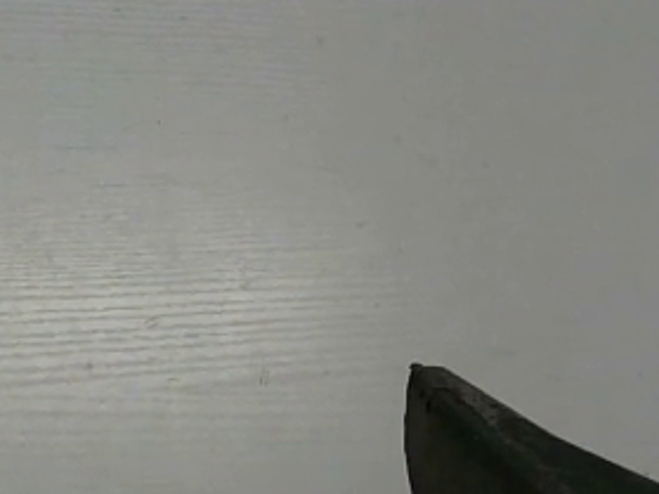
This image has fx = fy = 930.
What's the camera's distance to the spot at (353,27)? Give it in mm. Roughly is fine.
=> around 422 mm
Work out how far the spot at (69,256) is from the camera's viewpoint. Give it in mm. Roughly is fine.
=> around 357 mm
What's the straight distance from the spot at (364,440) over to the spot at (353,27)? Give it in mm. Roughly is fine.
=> around 181 mm
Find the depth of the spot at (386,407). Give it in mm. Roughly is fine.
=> around 377 mm
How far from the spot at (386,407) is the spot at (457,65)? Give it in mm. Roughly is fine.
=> around 159 mm
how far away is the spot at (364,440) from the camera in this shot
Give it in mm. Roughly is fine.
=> around 370 mm
